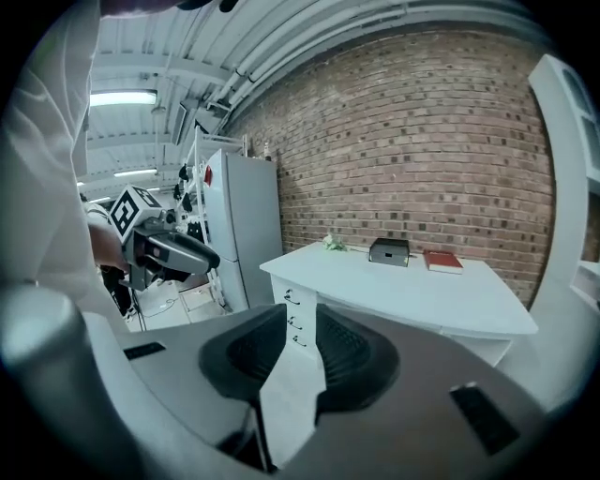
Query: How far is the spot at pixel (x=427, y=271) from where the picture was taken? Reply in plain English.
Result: That's 52.6 centimetres.
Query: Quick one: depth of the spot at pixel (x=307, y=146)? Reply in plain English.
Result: It's 108.8 centimetres away.
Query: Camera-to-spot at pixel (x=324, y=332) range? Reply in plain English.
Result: Maybe 9.5 centimetres.
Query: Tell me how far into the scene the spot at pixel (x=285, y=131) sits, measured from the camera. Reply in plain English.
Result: Approximately 119.2 centimetres.
